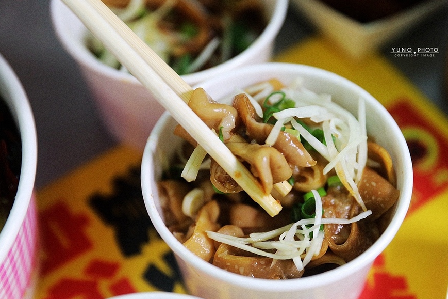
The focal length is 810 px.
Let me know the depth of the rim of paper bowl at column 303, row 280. 13.0 inches
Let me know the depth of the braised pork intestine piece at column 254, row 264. 13.6 inches
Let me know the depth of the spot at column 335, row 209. 14.2 inches
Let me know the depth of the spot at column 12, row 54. 19.7 inches
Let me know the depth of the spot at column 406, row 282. 15.8 inches
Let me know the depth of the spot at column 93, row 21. 13.1 inches
